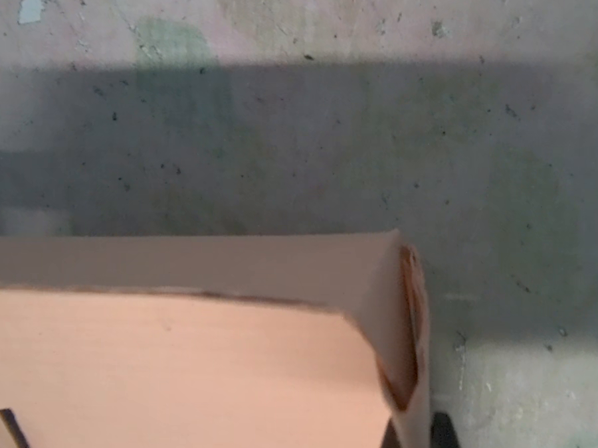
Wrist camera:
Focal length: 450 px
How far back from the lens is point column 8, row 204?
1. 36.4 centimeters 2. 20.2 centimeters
2

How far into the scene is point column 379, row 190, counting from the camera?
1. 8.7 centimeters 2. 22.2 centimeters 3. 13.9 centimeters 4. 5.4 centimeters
3

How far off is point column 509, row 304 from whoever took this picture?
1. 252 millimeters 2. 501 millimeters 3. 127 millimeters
3

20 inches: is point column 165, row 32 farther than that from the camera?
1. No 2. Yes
1

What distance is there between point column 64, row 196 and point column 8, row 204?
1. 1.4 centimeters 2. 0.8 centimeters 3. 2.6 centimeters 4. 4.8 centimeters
3

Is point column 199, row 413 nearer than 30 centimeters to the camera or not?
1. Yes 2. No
1

